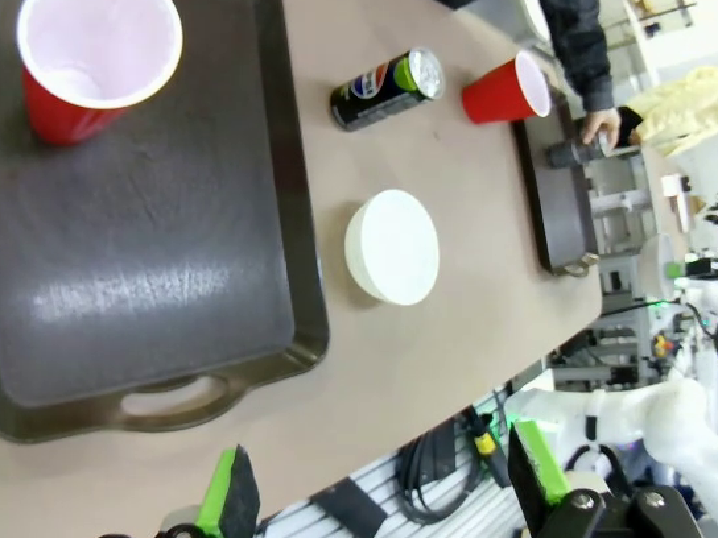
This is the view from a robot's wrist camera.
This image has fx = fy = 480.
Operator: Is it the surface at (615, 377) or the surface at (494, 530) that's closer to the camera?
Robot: surface at (494, 530)
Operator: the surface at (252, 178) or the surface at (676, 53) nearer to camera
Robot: surface at (252, 178)
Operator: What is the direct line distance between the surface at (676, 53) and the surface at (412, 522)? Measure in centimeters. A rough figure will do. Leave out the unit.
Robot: 375
